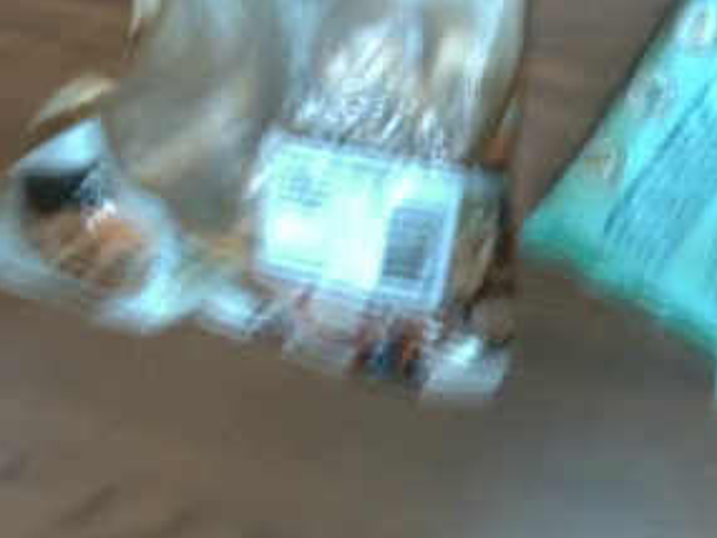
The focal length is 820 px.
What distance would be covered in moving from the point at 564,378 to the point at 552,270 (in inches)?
1.29

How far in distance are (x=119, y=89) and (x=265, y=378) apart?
9.8 cm

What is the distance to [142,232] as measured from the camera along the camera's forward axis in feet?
0.784

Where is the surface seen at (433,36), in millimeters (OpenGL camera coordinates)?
(20, 59, -213)

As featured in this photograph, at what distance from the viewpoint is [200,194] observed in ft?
0.743

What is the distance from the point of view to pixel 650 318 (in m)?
0.224

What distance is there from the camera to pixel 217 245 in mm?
231

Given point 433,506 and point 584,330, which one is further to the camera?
point 433,506

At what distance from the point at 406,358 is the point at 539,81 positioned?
3.40 inches

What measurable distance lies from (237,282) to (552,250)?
0.285ft

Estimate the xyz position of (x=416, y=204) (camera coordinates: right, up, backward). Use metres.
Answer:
(0.016, 0.016, -0.214)

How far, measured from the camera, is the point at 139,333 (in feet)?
0.946

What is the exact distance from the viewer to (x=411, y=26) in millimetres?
213

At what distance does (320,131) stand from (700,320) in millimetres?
106

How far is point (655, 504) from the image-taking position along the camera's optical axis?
23.2 centimetres

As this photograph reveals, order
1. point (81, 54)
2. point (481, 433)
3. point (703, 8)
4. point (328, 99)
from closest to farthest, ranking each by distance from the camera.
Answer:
point (703, 8) → point (328, 99) → point (481, 433) → point (81, 54)

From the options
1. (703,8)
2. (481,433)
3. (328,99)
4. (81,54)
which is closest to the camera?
(703,8)

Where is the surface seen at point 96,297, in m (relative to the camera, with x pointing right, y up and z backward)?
(-0.072, -0.009, -0.244)

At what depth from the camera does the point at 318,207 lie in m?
0.217

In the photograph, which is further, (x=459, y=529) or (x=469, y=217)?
(x=459, y=529)

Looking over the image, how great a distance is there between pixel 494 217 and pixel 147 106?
0.096 metres

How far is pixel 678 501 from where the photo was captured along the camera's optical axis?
229 mm

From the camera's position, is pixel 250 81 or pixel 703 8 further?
pixel 250 81
